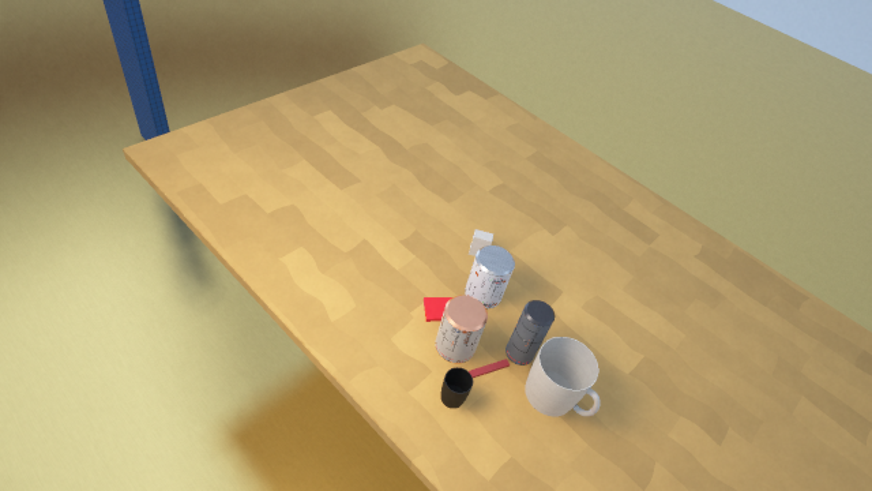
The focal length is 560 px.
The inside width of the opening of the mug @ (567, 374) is 3.8 in.
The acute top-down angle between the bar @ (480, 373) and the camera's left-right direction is 23°.
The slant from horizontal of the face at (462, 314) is 0°.
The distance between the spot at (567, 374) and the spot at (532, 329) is 5.3 in.
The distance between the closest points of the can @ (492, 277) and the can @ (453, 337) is 2.5 in.
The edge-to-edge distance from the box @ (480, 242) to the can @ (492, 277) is 2.3 in.
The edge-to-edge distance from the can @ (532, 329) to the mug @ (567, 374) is 0.5 in.
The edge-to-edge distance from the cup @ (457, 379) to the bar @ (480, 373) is 1.2 in.
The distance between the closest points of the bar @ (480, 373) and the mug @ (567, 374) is 1.5 in.
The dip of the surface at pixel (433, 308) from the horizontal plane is 1°.
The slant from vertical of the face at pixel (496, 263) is 90°.
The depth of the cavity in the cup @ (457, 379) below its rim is 2.1 in.
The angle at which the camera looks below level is 47°.
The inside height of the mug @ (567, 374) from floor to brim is 3.9 in.
